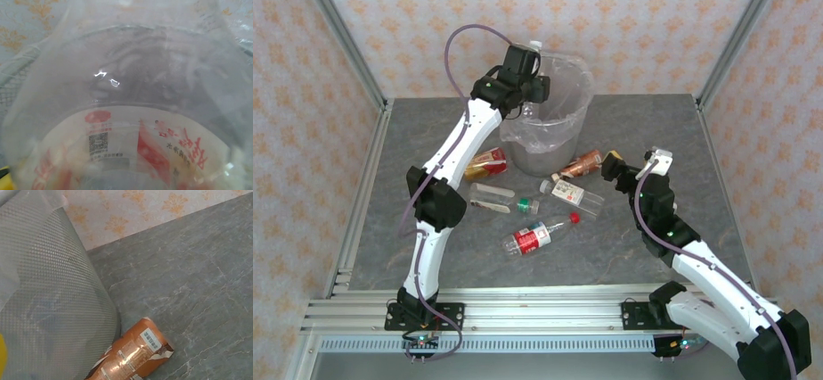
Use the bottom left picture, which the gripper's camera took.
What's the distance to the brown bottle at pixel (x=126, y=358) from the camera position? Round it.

Looks like 31 cm.

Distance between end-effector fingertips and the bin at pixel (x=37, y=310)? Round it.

It measures 18 cm.

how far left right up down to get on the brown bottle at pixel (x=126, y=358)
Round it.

Go 0 cm to the left and 18 cm down.

